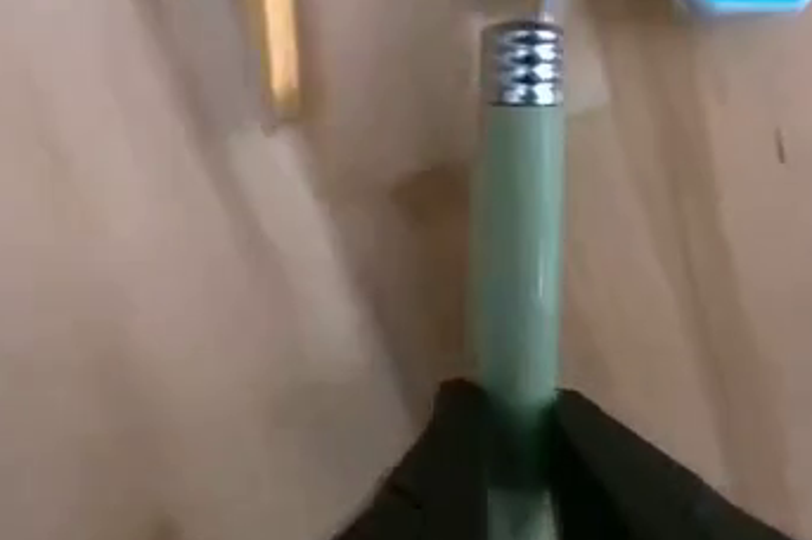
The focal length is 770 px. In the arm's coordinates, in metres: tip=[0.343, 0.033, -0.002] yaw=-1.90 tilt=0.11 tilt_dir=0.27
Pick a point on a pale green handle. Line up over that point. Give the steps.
Pale green handle: at (522, 164)
Where the gripper would land: (536, 400)
Error right in the image: about -0.003 m
Error up in the image: about 0.036 m
Image right, in the arm's axes = (cos(yaw), sin(yaw)) = (cos(-1.90), sin(-1.90)) = (-0.323, -0.946)
Image up, in the arm's axes = (-sin(yaw), cos(yaw)) = (0.946, -0.323)
Move = error right * image right + error up * image up = -0.003 * (-0.323, -0.946) + 0.036 * (0.946, -0.323) = (0.035, -0.009) m
New position = tip + move = (0.343, 0.033) + (0.035, -0.009) = (0.378, 0.024) m
Length of the move = sqrt(0.035^2 + (-0.009)^2) = 0.036 m
Lined up to begin with (within 0.02 m)? 0.036 >= 0.02, so no
